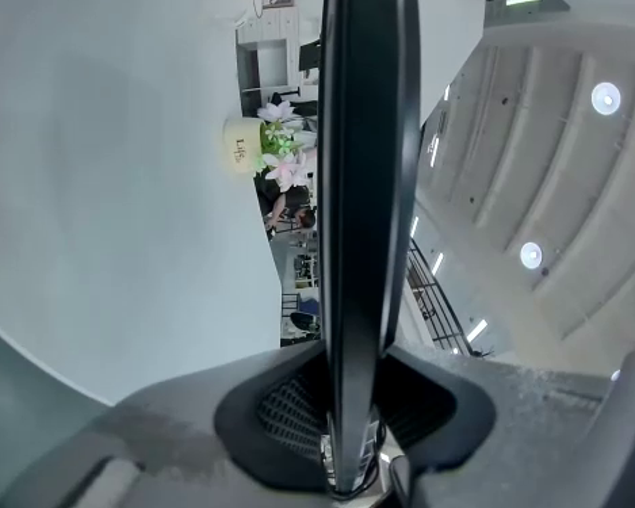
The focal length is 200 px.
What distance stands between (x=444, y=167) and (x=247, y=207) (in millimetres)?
7388

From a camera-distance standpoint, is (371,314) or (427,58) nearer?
(371,314)

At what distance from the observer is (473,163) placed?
4.536 m

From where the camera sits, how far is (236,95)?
387 millimetres

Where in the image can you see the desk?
(68, 156)

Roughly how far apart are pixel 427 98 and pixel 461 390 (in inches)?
143.44

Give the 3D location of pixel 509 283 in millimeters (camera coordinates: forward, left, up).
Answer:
(3765, -4686, -853)

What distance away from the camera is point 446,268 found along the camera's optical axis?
5790mm

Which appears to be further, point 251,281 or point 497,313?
point 497,313

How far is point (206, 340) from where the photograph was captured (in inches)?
11.21

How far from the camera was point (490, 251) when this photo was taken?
4.464 metres

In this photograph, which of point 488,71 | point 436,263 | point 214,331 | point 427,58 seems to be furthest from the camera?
point 436,263

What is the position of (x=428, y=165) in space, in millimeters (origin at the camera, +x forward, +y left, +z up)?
(6115, -3866, 3086)

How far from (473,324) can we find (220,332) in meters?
6.564

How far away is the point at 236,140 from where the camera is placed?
0.354 m

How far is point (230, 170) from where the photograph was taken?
1.301ft

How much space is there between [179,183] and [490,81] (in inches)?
270.84

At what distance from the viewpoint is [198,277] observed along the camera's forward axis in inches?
11.11
